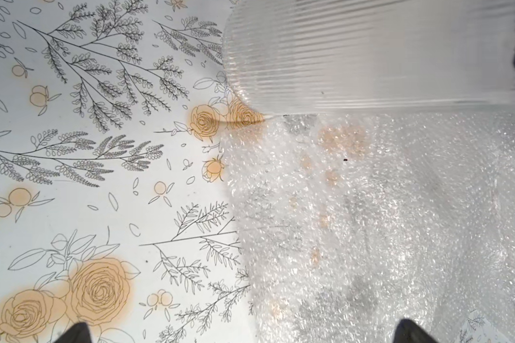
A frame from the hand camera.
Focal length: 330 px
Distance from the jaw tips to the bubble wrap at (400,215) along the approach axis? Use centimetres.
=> 25.8
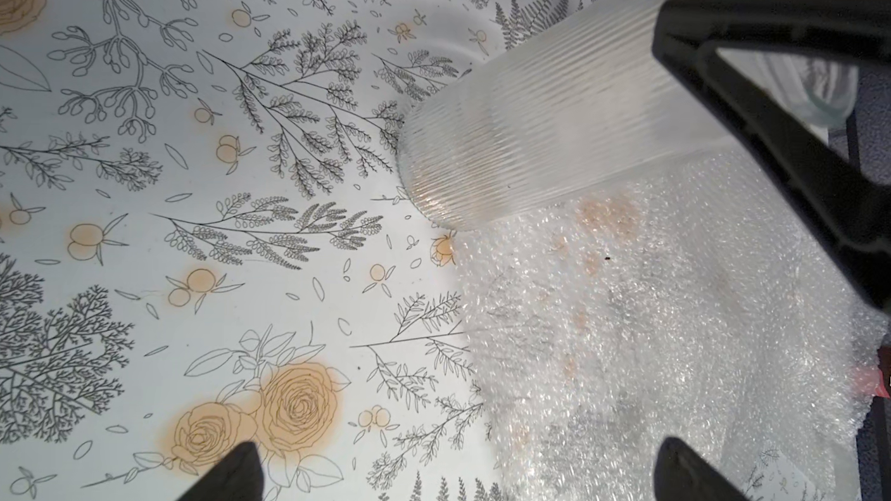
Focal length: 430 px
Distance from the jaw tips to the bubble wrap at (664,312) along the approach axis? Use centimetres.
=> 24.9
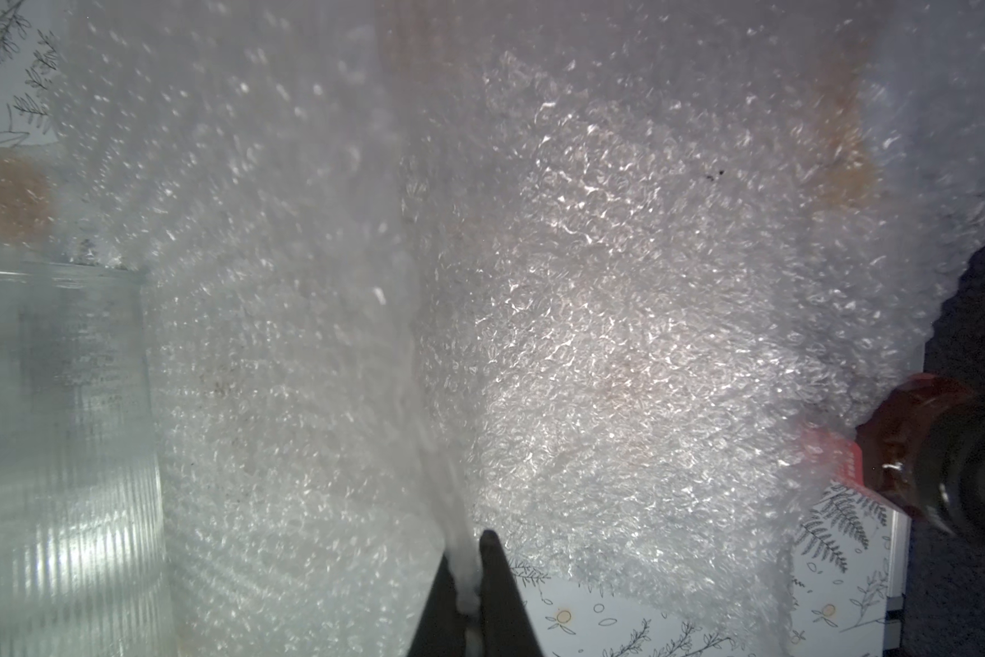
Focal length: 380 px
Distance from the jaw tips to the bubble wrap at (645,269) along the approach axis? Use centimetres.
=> 14.1
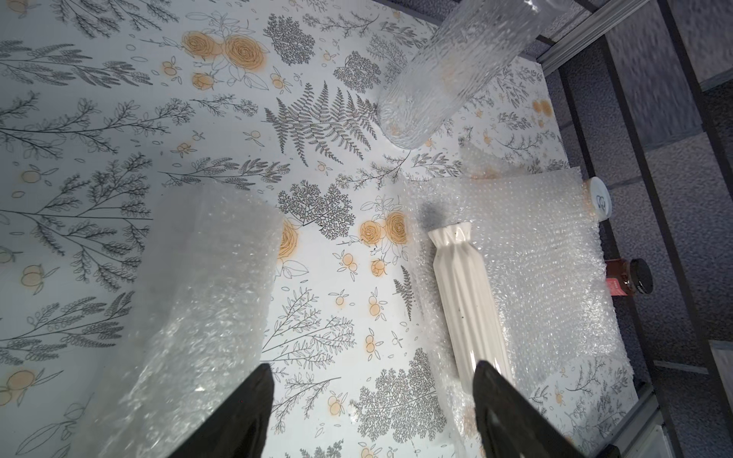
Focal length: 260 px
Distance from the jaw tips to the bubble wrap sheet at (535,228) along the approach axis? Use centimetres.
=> 32.2
